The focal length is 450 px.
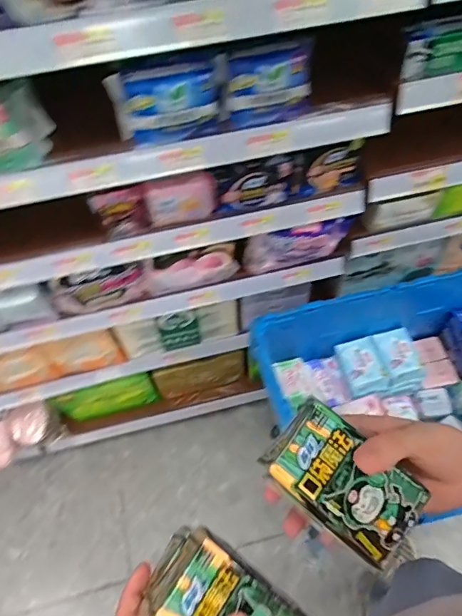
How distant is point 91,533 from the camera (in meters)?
1.408

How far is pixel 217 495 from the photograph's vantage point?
1.438 metres

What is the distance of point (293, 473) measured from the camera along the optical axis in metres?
0.311

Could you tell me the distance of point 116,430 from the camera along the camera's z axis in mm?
1432

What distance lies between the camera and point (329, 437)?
322mm

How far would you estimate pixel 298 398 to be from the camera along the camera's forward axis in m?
0.927

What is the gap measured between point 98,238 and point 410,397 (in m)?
0.745

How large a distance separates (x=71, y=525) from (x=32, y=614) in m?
0.242

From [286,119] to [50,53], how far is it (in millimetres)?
314

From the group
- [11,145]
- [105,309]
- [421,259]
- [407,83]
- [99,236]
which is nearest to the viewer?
[11,145]

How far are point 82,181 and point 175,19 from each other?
255mm

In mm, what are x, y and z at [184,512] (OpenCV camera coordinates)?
(-148, 649, 1408)

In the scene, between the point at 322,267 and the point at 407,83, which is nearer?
the point at 407,83

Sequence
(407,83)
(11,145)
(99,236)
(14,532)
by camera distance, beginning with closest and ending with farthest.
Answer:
(11,145) → (407,83) → (99,236) → (14,532)

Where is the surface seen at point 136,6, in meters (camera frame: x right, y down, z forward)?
(-0.101, -0.321, 0.474)

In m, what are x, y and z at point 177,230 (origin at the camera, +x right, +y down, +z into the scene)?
(-0.094, -0.135, 0.778)

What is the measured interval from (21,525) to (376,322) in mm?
1249

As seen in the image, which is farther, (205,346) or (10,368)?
(205,346)

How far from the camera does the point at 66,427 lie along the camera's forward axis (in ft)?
4.282

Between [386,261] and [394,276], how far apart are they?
0.054m

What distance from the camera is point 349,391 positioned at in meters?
1.006

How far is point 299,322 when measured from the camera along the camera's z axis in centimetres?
91.7
